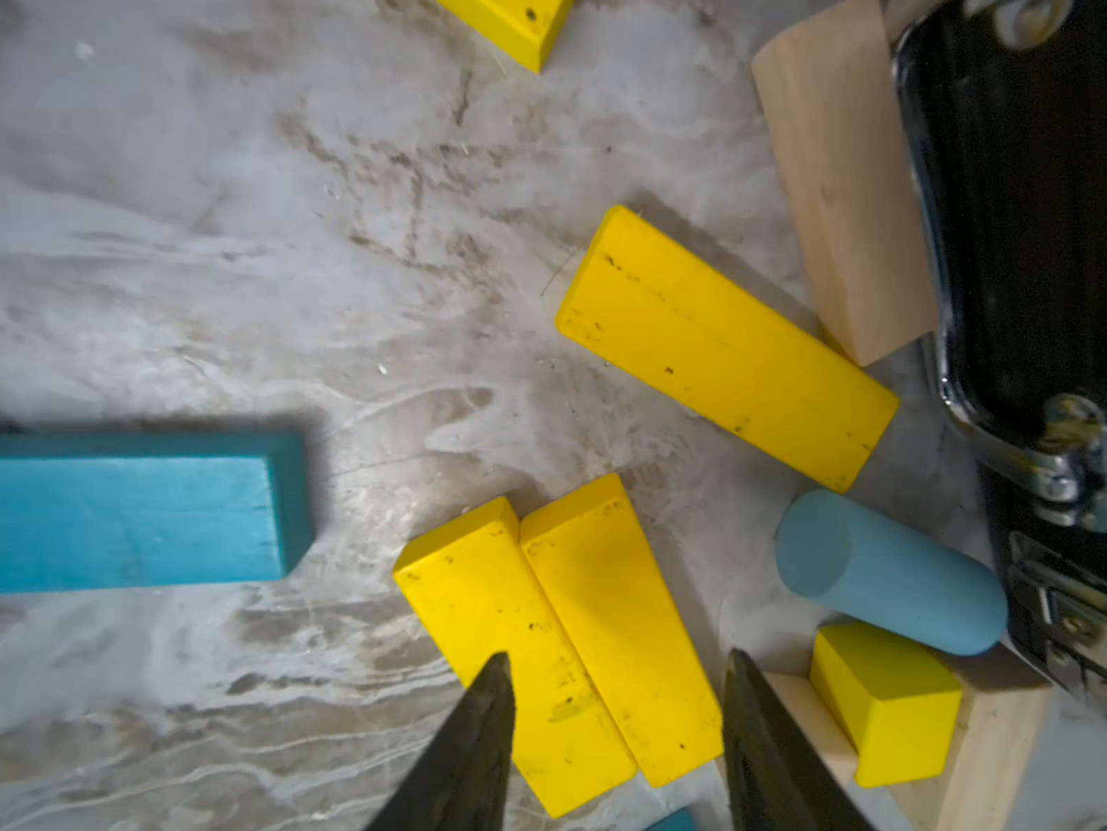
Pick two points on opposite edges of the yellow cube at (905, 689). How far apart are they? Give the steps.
Actual size ≈ 3.6 cm
Edges: (836, 722), (948, 670)
Size in the image = √((948 - 836)² + (722 - 670)²) = 123 px
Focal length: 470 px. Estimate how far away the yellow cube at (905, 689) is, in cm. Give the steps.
Distance = focal length · actual size / size in the image = 470 · 3.6 / 123 = 13.8 cm
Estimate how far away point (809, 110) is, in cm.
10.4
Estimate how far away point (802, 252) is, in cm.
12.6
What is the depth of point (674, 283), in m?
0.108
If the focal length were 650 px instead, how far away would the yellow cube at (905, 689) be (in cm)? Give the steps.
Distance = focal length · actual size / size in the image = 650 · 3.6 / 123 = 19.0 cm
